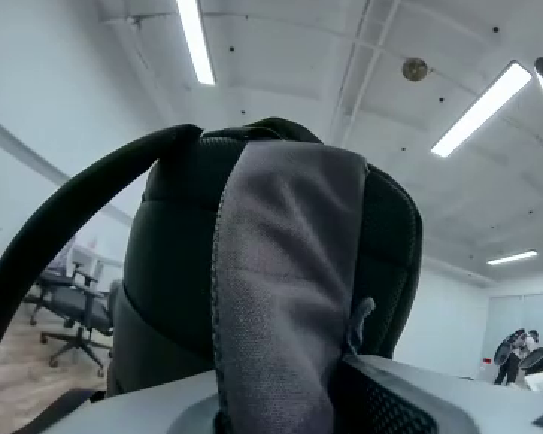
Prompt: how far apart the surface at column 331, row 79 and the surface at column 263, row 58
[cm]
Response: That's roughly 88 centimeters.

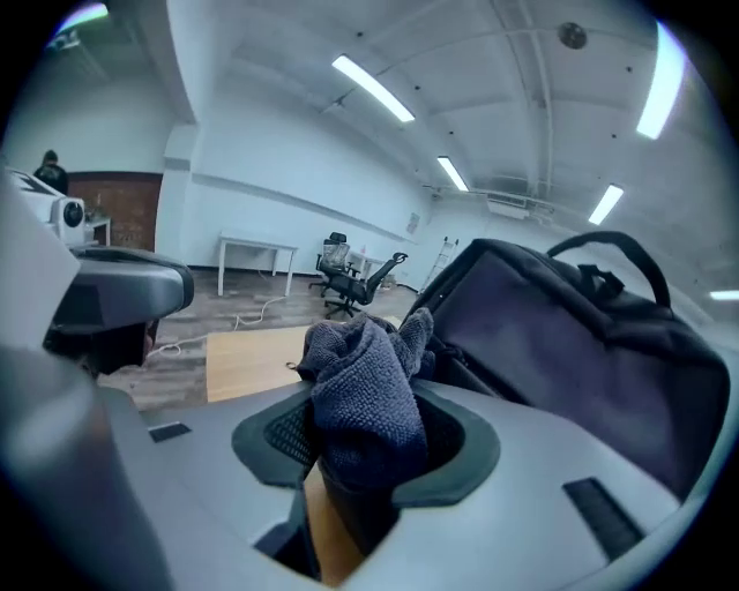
Prompt: how far apart the surface at column 386, row 221 and the surface at column 476, row 210
[cm]
Response: That's roughly 247 centimeters.

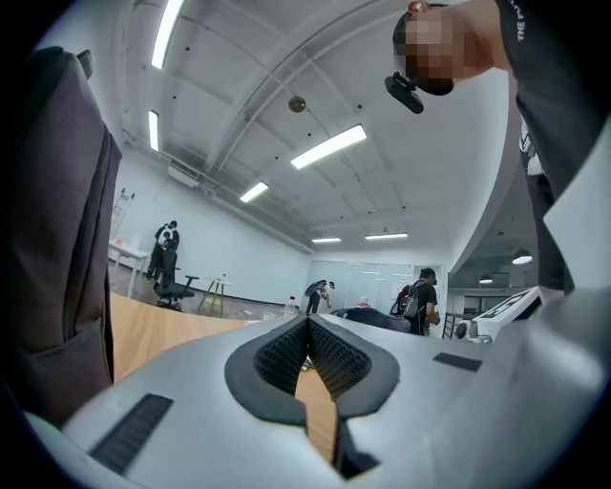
Prompt: how far apart the surface at column 261, row 246 and the surface at column 252, row 243
[cm]
Response: That's roughly 37 centimeters.

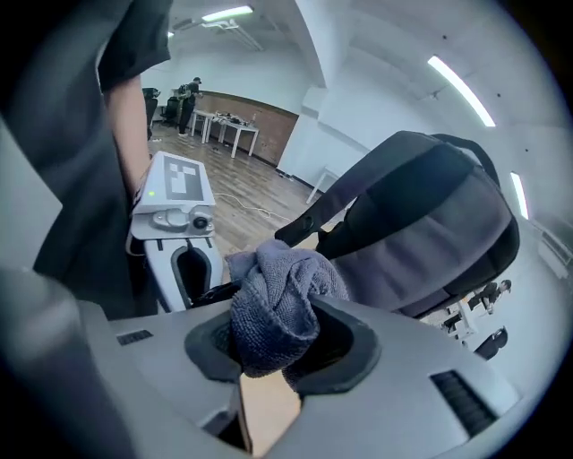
Prompt: how far apart the surface at column 252, row 184 and the surface at column 274, row 178
[cm]
Response: That's roughly 69 centimeters.

